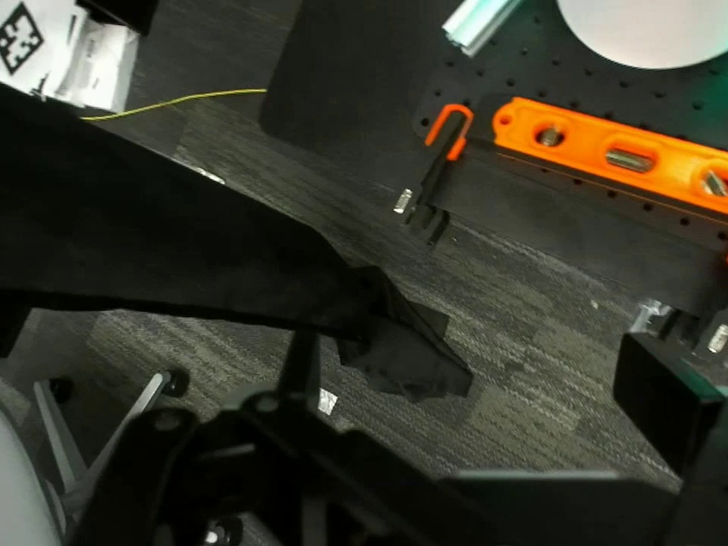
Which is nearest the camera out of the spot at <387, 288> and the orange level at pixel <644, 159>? orange level at pixel <644, 159>
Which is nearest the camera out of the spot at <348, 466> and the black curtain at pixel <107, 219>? spot at <348, 466>
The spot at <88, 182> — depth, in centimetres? 41.0
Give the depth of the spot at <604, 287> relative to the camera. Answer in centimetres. 113.6
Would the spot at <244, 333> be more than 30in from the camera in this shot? Yep.
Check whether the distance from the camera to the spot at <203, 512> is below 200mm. Yep.
